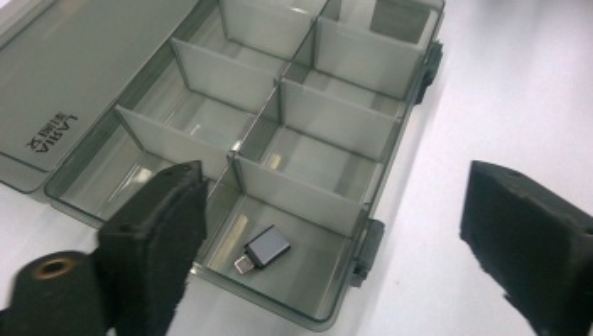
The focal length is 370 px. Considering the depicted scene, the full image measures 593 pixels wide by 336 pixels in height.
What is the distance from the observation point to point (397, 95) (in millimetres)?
226

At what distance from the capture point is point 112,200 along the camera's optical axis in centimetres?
19.5

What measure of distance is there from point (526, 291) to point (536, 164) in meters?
0.173

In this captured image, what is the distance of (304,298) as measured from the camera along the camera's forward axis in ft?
0.579

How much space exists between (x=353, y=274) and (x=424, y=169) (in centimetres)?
8.7

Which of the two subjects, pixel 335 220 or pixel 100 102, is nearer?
pixel 335 220

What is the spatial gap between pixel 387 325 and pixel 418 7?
0.594ft

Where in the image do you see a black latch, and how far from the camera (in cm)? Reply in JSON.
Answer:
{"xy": [367, 252], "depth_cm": 15.5}

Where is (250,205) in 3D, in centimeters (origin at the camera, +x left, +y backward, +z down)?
(2.4, -19.5, 2.0)

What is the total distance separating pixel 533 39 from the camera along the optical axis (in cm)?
26.2

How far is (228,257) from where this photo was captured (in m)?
0.184

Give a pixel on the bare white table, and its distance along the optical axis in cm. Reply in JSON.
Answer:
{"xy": [536, 85], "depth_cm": 24.3}

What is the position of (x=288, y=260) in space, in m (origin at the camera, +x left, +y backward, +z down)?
(0.004, -0.184, 0.046)

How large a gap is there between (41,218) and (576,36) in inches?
14.56

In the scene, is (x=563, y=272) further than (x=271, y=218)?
No

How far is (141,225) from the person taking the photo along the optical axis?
6.7 cm

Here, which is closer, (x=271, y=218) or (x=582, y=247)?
(x=582, y=247)

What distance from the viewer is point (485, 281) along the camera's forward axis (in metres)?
0.184

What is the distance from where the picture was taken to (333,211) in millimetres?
167
